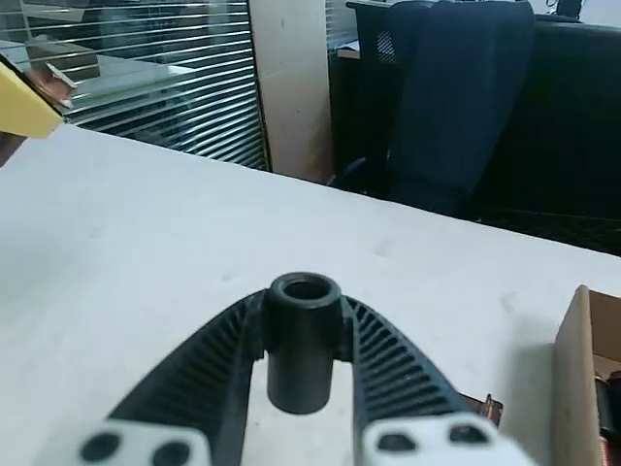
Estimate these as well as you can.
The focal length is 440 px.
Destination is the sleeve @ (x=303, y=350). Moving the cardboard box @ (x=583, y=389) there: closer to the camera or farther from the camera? Closer
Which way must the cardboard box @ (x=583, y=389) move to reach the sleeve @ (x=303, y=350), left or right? Left
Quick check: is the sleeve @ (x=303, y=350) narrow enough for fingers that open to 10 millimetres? No
